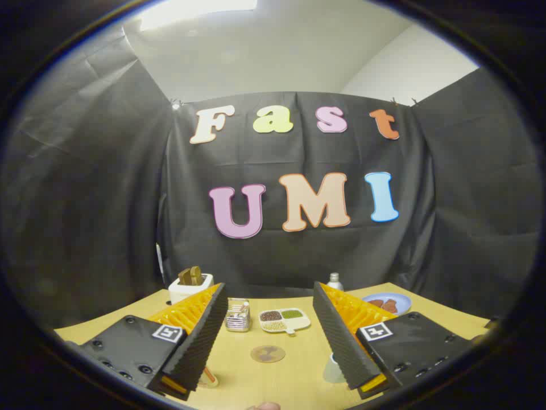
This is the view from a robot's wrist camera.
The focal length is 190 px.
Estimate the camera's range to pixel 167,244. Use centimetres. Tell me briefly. Along the camera's viewing axis, pixel 167,244 is 87.4 centimeters out.
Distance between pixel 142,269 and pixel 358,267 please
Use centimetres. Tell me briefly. The direct distance between pixel 142,269 and pixel 358,267 works out to 105.6 centimeters.
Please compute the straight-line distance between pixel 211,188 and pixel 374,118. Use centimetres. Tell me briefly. The Euclidean distance from pixel 211,188 to pixel 374,118 measures 121.4 centimeters.
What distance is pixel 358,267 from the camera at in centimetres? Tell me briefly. Measured from the camera, pixel 358,267 is 82.9 centimeters away.
